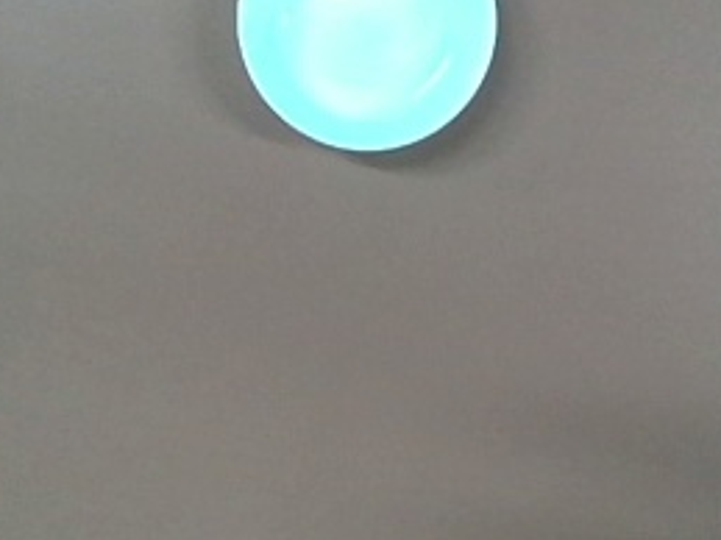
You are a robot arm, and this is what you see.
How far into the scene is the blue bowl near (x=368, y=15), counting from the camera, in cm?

Its depth is about 52.6 cm.

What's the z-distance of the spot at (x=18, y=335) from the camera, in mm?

Around 563 mm.

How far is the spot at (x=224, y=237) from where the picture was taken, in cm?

It's 55.4 cm away.

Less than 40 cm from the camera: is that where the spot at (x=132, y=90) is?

No.

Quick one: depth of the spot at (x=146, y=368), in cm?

The camera is 56.4 cm from the spot at (x=146, y=368).

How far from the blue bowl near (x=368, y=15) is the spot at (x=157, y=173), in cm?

Approximately 13.4 cm.

